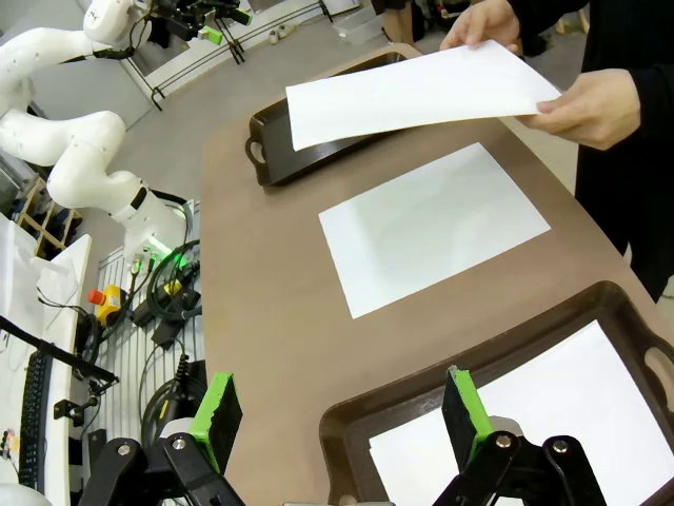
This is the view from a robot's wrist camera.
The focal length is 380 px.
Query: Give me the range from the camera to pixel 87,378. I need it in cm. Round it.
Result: Roughly 81 cm.
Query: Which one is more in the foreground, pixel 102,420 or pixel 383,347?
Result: I'd say pixel 383,347.
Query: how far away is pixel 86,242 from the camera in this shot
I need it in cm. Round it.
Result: 110 cm.
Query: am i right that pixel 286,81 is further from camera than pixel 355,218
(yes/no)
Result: Yes.
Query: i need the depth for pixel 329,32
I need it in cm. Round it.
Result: Depth: 326 cm.
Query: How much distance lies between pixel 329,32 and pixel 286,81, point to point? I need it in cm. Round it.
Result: Approximately 92 cm.
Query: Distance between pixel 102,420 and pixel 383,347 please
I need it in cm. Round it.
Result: roughly 74 cm
